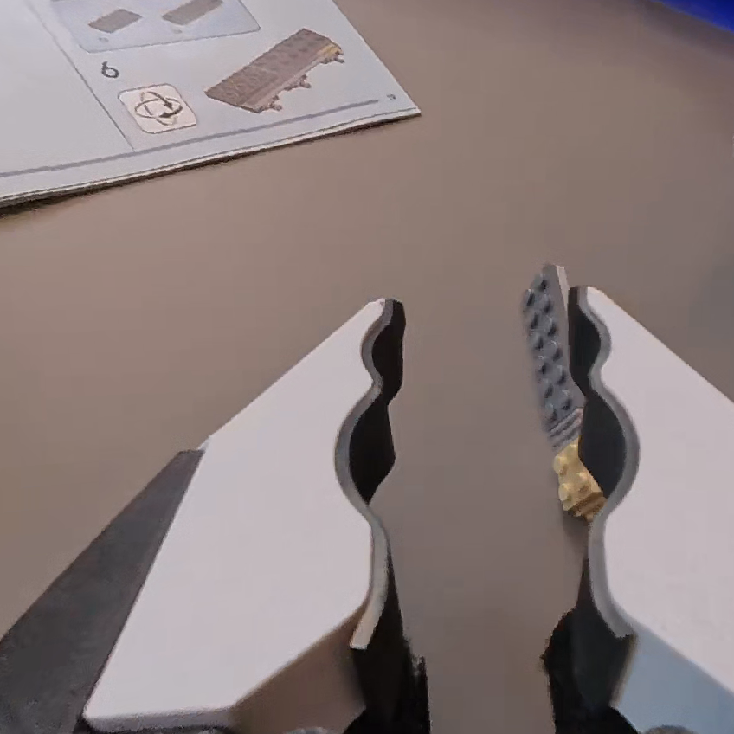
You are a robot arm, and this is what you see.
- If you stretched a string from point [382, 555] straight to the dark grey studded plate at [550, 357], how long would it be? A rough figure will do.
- 14 centimeters.
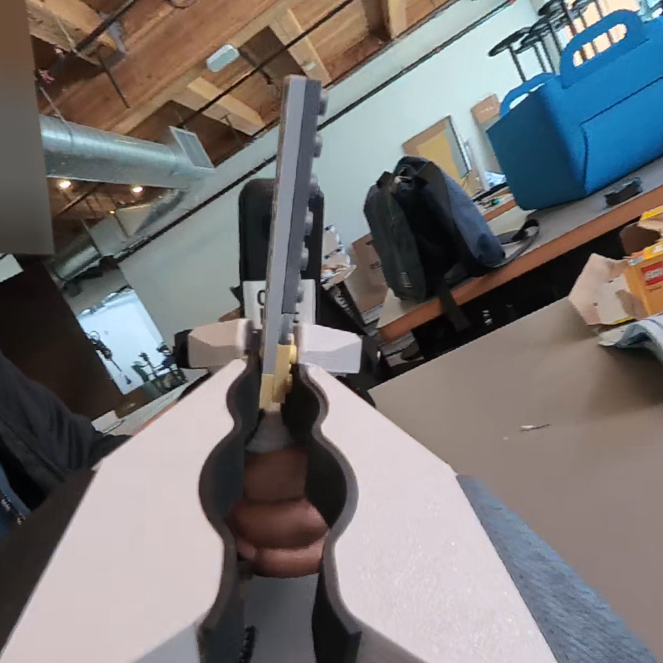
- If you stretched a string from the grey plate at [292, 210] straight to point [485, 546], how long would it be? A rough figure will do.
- 8 centimeters.
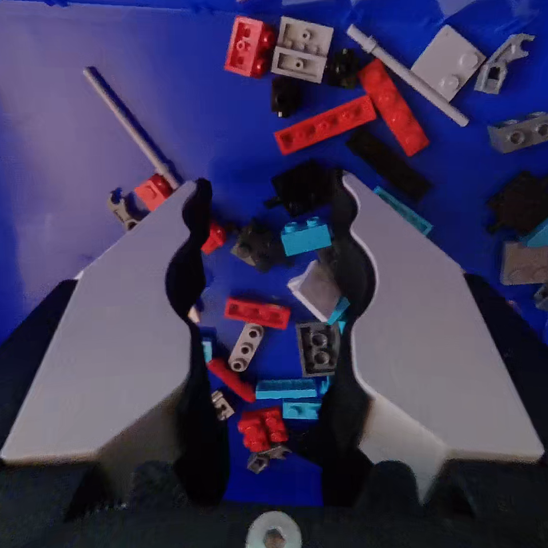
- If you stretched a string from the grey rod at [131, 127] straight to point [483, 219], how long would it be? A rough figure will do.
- 12 centimeters.
